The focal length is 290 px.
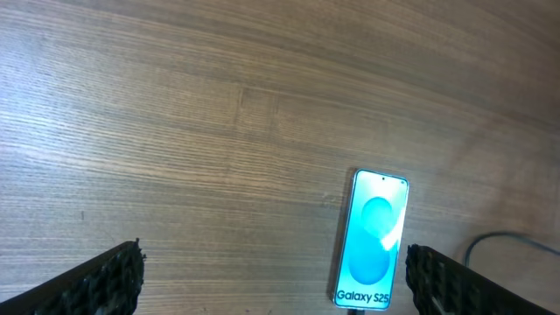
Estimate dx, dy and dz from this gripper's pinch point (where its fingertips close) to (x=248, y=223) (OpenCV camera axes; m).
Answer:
(-0.029, 0.029, 0.178)

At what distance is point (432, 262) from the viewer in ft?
0.278

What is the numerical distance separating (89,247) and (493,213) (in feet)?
1.517

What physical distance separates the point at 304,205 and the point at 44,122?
0.238m

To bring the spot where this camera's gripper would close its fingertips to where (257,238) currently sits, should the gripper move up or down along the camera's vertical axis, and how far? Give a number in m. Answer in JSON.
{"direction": "down", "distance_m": 0.044}

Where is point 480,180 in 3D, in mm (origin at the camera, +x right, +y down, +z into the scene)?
(262, 29, 368)

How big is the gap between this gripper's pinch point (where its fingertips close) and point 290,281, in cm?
20.9

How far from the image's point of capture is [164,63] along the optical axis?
0.256m

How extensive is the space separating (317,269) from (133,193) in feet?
0.630

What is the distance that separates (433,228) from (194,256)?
0.277m

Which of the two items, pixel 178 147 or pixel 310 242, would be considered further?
pixel 310 242

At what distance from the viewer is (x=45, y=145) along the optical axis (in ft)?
0.740

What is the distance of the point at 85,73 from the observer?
236 mm

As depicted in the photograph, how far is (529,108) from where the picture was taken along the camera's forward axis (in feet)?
1.322

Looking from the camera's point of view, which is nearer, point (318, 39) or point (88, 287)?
point (88, 287)

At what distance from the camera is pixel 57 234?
0.226 m

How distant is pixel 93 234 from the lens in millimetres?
233

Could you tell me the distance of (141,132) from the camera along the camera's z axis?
24.8 cm

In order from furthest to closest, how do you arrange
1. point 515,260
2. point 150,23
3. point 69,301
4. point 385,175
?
point 515,260 → point 385,175 → point 150,23 → point 69,301

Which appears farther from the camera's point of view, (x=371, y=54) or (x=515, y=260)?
(x=515, y=260)

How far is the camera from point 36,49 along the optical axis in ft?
0.743

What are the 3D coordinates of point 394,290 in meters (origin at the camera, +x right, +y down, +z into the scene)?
(0.130, 0.151, 0.321)

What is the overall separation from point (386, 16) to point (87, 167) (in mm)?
349

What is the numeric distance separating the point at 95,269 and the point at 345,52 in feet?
1.003

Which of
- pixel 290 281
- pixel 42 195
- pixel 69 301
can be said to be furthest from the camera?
pixel 290 281

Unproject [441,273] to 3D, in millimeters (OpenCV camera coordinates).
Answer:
(46, 33, 80)

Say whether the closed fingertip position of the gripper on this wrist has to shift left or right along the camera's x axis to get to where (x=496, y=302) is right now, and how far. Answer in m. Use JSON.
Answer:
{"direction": "right", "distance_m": 0.048}
